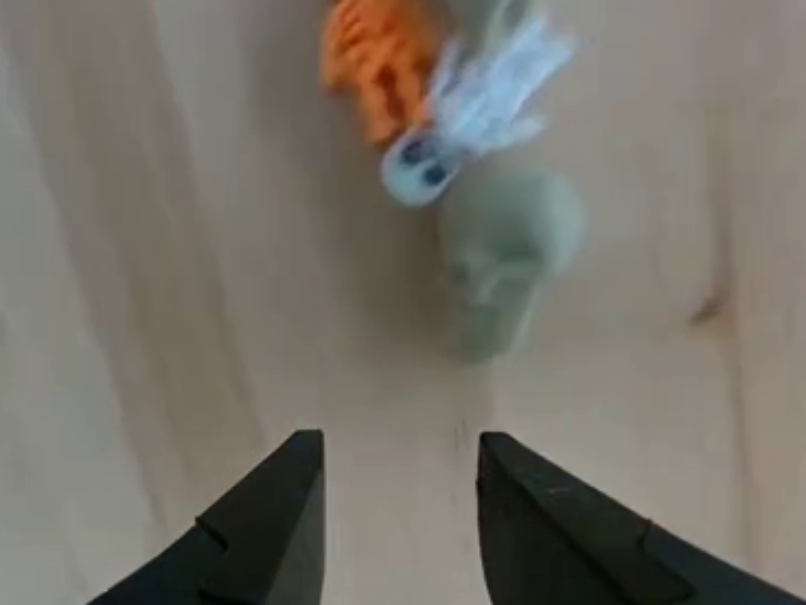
Along the gripper's pointing direction, would the orange skeleton at (380, 29) lie beyond a 0.06 m advance?
Options: Yes | No
No
Point the gripper at the orange skeleton at (380, 29): going by the camera picture, up or down?
Options: down | up
up
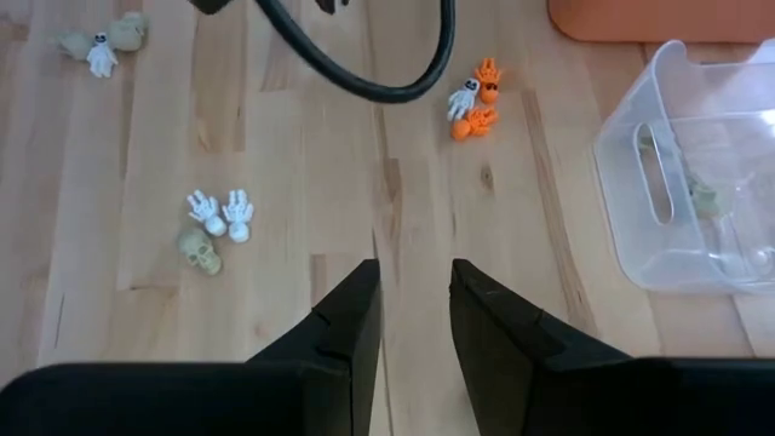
Along the gripper's pointing direction, would the small skull at (195, 244) lie beyond a 0.3 m advance?
Options: Yes | No
No
